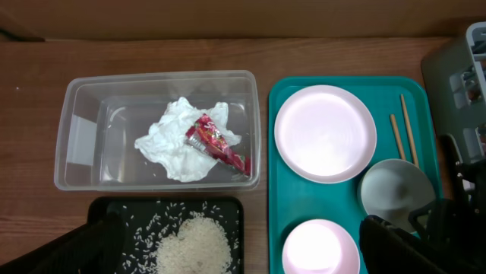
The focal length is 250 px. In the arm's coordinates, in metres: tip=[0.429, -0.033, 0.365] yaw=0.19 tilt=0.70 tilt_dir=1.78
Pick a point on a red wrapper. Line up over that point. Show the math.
Red wrapper: at (216, 143)
Spot straight below the gripper: (246, 204)
Gap right in the image ≈ -0.052 m
Gap up in the image ≈ 0.103 m
Image right, in the arm's axes = (cos(yaw), sin(yaw)) = (cos(0.19), sin(0.19)) = (0.982, 0.189)
Image up, in the arm's axes = (-sin(yaw), cos(yaw)) = (-0.189, 0.982)
Move = gap right × image right + gap up × image up = -0.052 × (0.982, 0.189) + 0.103 × (-0.189, 0.982) = (-0.071, 0.091) m
New position = tip + move = (0.429, -0.033) + (-0.071, 0.091) = (0.358, 0.058) m
Length of the move = √((-0.071)² + 0.091²) = 0.115 m
Lined up before moving (within 0.02 m)? 0.115 ≥ 0.02, so no
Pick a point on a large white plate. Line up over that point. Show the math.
Large white plate: at (325, 133)
Spot straight below the gripper: (246, 204)
Gap right in the image ≈ 0.151 m
Gap up in the image ≈ 0.134 m
Image right, in the arm's axes = (cos(yaw), sin(yaw)) = (cos(0.19), sin(0.19)) = (0.982, 0.189)
Image up, in the arm's axes = (-sin(yaw), cos(yaw)) = (-0.189, 0.982)
Move = gap right × image right + gap up × image up = 0.151 × (0.982, 0.189) + 0.134 × (-0.189, 0.982) = (0.123, 0.160) m
New position = tip + move = (0.429, -0.033) + (0.123, 0.160) = (0.552, 0.127) m
Length of the move = √(0.123² + 0.160²) = 0.202 m
Lined up before moving (within 0.02 m)? 0.202 ≥ 0.02, so no
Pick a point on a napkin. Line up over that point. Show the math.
Napkin: at (175, 141)
Spot straight below the gripper: (246, 204)
Gap right in the image ≈ -0.132 m
Gap up in the image ≈ 0.112 m
Image right, in the arm's axes = (cos(yaw), sin(yaw)) = (cos(0.19), sin(0.19)) = (0.982, 0.189)
Image up, in the arm's axes = (-sin(yaw), cos(yaw)) = (-0.189, 0.982)
Move = gap right × image right + gap up × image up = -0.132 × (0.982, 0.189) + 0.112 × (-0.189, 0.982) = (-0.151, 0.085) m
New position = tip + move = (0.429, -0.033) + (-0.151, 0.085) = (0.278, 0.052) m
Length of the move = √((-0.151)² + 0.085²) = 0.173 m
Lined up before moving (within 0.02 m)? 0.173 ≥ 0.02, so no
